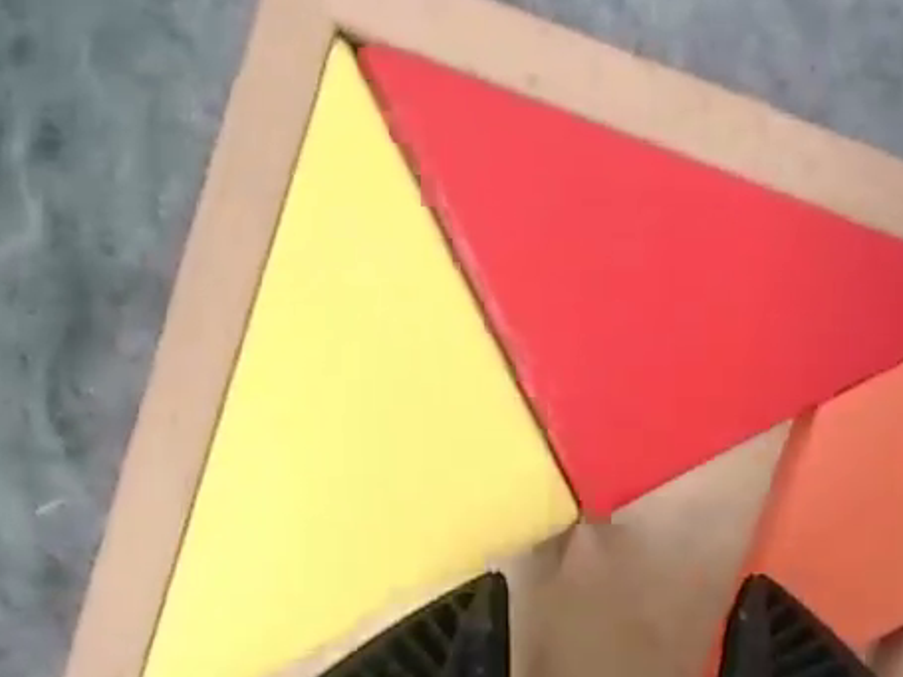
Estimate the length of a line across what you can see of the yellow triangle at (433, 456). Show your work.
True span ~ 5.0 cm
Opposite edges: (225, 392), (574, 499)
Span in the image = sqrt((574 - 225)**2 + (499 - 392)**2) = 365 px
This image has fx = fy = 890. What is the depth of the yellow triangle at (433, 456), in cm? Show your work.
Distance = focal length * true span / span in the image = 890 * 5.0 / 365 = 12.2 cm
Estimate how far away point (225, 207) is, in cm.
12.0
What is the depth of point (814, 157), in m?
0.126
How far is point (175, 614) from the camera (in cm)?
12.4
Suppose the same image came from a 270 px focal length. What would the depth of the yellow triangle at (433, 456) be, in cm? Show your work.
Distance = focal length * true span / span in the image = 270 * 5.0 / 365 = 3.7 cm
